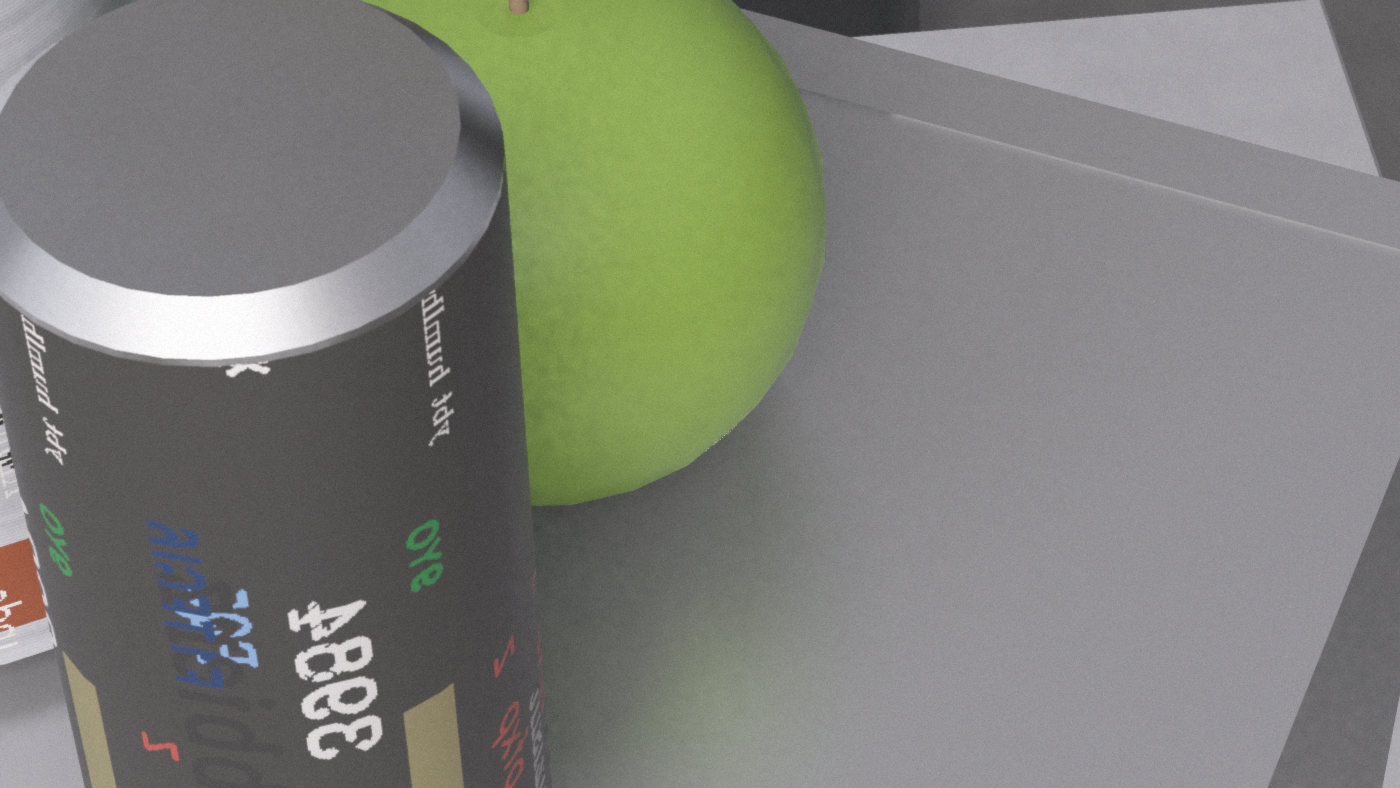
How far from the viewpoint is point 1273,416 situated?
1.684ft

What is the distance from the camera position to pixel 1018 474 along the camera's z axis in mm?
506

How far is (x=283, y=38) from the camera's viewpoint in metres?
0.367

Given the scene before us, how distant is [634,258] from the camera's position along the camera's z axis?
1.496 ft

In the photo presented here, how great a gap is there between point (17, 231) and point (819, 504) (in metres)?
0.177

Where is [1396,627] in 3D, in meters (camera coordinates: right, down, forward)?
(0.107, 0.036, 0.573)

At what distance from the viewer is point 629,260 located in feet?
1.496

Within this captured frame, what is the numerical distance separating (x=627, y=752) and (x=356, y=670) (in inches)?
4.01

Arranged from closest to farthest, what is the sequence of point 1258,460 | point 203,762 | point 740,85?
1. point 203,762
2. point 740,85
3. point 1258,460

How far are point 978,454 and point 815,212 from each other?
0.160ft

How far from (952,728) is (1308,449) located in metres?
0.070

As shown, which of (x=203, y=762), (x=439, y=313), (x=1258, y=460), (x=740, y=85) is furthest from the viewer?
(x=1258, y=460)

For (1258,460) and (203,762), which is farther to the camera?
(1258,460)

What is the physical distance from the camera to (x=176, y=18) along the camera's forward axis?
0.369m

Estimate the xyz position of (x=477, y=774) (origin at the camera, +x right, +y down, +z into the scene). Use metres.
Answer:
(-0.024, 0.041, 0.402)

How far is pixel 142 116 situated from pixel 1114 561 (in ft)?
0.594

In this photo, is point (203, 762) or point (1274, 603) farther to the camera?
point (1274, 603)

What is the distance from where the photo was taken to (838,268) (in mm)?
535

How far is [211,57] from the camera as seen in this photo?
365 mm

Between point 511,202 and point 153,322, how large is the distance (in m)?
0.115

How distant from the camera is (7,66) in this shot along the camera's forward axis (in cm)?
41.6

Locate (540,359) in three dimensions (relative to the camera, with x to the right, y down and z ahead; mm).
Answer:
(-20, -4, 458)

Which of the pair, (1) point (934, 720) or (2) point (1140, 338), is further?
(2) point (1140, 338)
